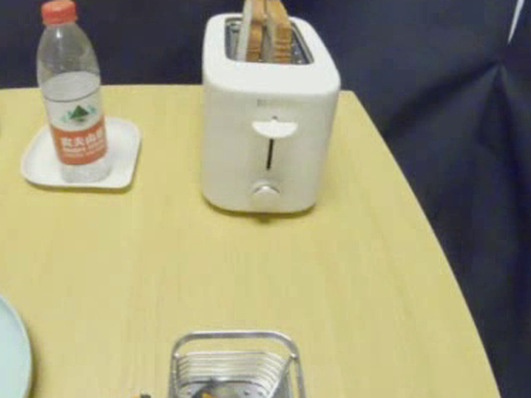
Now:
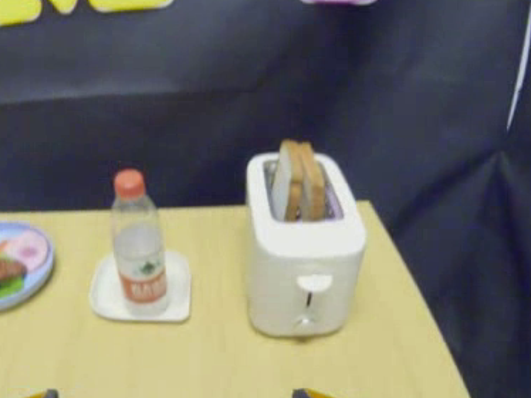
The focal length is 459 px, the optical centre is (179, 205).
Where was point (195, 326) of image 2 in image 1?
[136, 196]
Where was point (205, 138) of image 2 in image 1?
[173, 16]
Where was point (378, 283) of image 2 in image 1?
[357, 162]
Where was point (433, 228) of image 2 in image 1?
[428, 139]
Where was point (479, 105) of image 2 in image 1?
[477, 13]
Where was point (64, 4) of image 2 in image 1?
out of view
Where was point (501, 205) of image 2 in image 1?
[502, 121]
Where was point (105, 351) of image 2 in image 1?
[28, 222]
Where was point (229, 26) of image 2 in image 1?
out of view
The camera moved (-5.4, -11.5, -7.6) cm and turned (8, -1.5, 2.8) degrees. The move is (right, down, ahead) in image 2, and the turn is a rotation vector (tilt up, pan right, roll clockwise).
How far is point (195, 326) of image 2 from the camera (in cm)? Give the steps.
Same point in image 1: (136, 196)
Lens distortion: too large to triangulate
Depth by eye ≈ 56.8 cm
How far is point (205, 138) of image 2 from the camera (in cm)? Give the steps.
Same point in image 1: (173, 16)
Lens distortion: too large to triangulate
Depth by eye ≈ 84.1 cm
